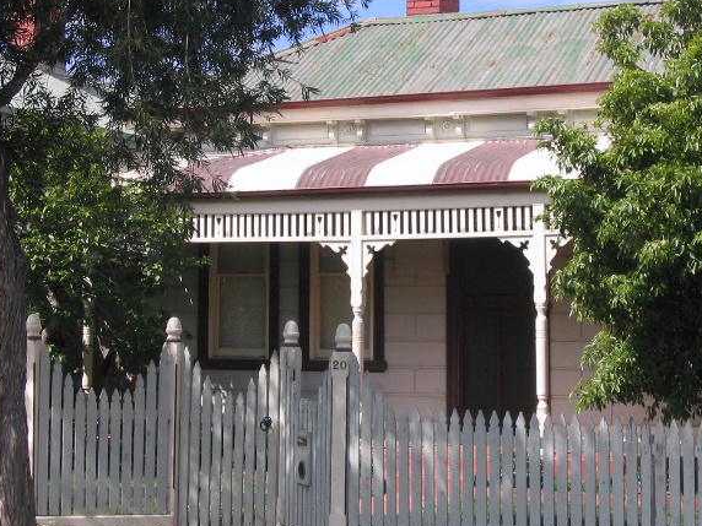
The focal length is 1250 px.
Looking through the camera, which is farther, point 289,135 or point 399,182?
point 289,135

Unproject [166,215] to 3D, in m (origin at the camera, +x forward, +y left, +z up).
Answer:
(12.21, 1.81, 0.47)

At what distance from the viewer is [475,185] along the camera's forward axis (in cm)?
1295

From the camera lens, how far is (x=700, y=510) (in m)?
7.79

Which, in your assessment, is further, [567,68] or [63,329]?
[567,68]

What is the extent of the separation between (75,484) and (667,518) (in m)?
4.63

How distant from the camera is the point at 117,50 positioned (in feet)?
26.1

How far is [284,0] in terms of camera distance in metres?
8.87

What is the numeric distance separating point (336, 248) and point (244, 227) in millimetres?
1236

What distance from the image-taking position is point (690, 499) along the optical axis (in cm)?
780

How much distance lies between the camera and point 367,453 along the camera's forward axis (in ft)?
29.0

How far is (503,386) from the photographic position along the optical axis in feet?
50.0

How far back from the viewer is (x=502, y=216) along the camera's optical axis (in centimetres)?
1298

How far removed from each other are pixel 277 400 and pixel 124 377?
4521 millimetres

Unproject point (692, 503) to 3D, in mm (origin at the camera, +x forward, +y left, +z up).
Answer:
(7793, -2131, -1499)

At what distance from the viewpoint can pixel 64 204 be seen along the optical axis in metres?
12.2

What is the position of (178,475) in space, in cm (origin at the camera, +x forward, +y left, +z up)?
(994, 137, -168)

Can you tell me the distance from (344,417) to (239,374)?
23.8ft

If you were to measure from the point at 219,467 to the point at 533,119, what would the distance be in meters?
6.81

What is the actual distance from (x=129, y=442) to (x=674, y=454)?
14.1 ft

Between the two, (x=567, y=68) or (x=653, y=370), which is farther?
(x=567, y=68)

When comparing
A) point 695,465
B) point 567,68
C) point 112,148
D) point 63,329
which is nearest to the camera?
point 695,465

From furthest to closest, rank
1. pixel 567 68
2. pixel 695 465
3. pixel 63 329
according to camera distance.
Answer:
pixel 567 68
pixel 63 329
pixel 695 465
